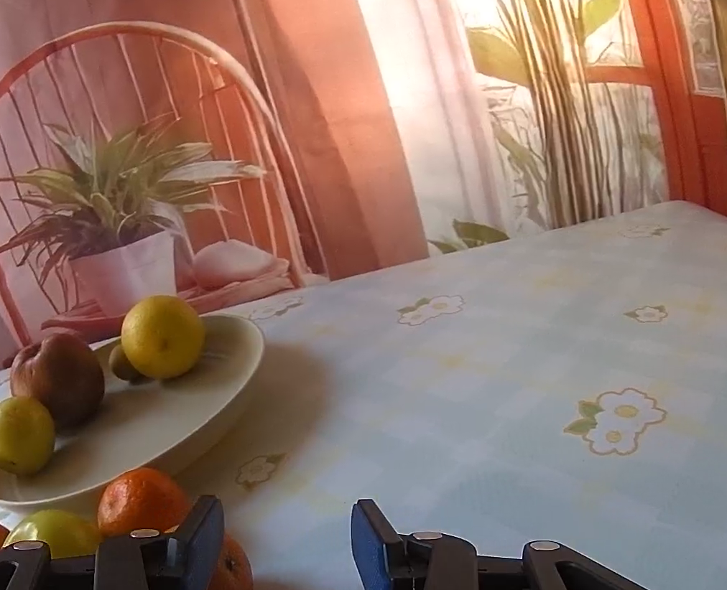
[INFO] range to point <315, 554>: 0.178 m
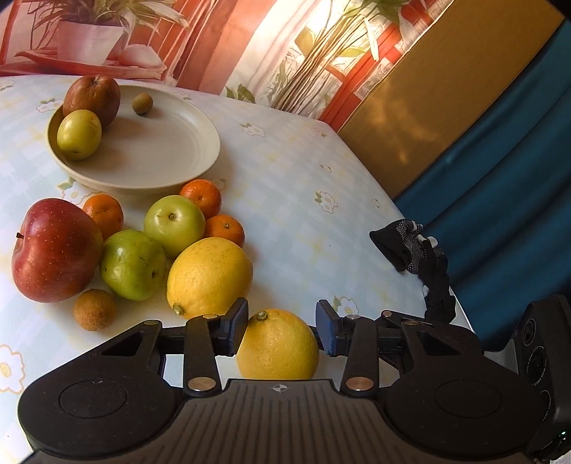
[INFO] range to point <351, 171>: 0.507 m
